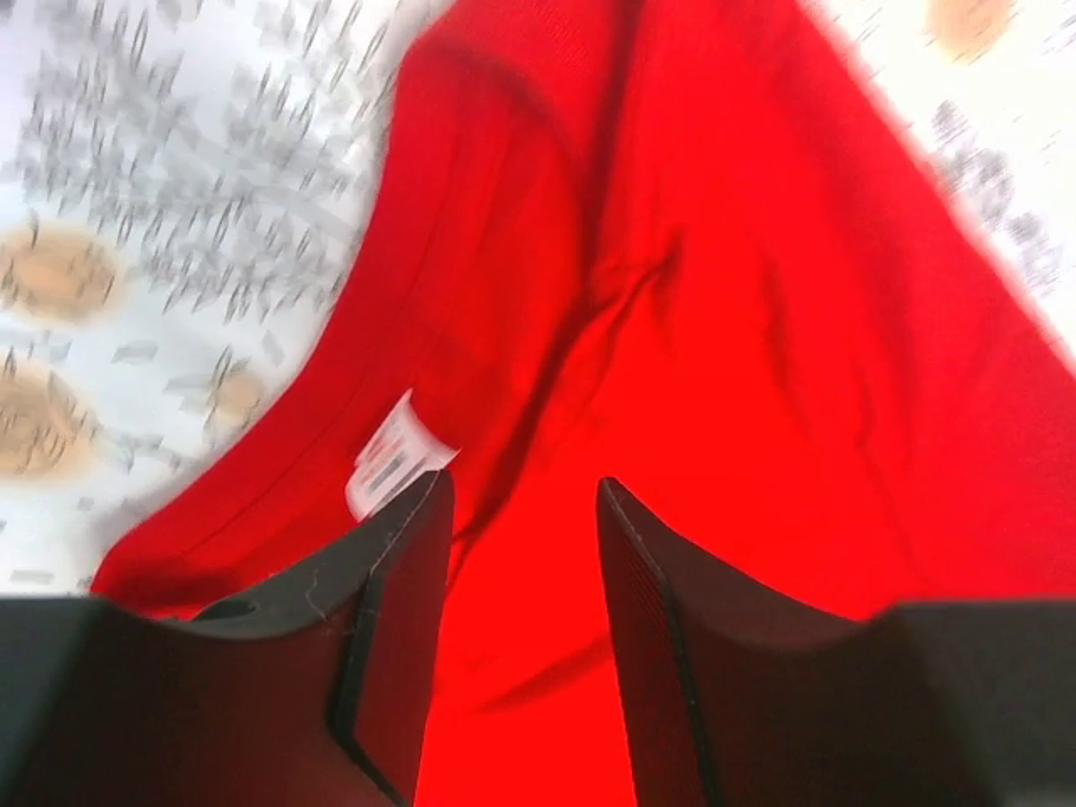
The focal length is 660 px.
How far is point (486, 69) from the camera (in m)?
0.145
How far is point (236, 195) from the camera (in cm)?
14.6
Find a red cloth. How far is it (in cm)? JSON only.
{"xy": [659, 261], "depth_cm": 17.2}
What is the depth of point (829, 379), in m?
0.203
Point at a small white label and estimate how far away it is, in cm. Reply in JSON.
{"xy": [400, 449], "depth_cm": 16.5}
